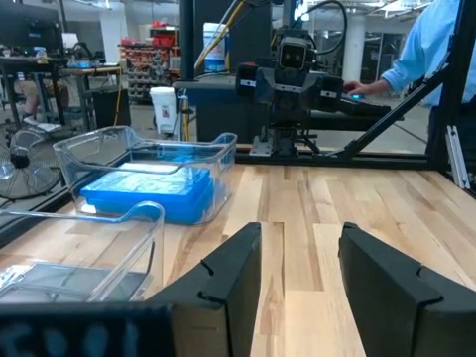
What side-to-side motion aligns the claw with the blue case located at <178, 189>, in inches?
left by 5 in
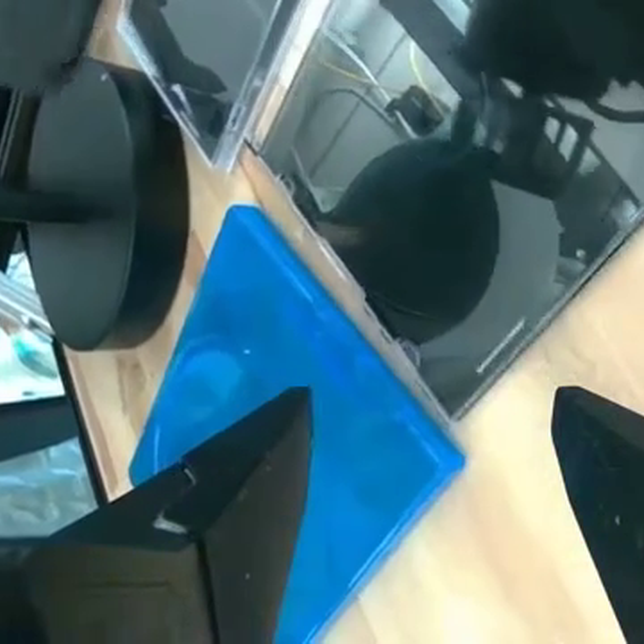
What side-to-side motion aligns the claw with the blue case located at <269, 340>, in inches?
left by 2 in
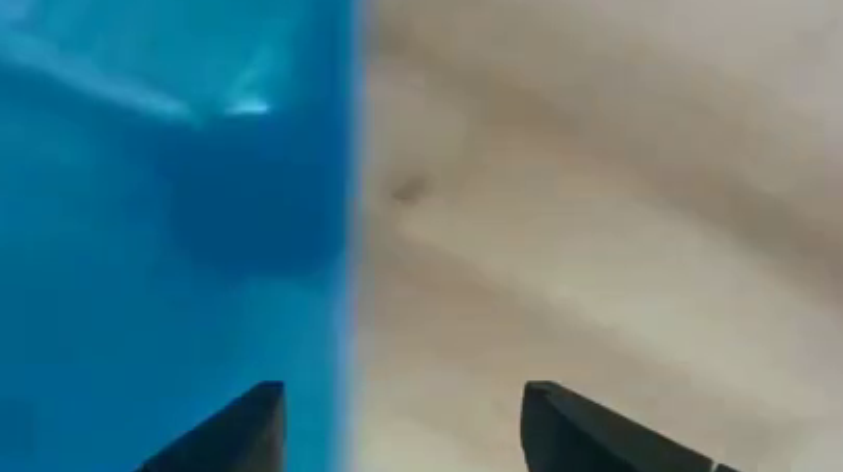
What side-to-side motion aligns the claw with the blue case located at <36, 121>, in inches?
left by 3 in
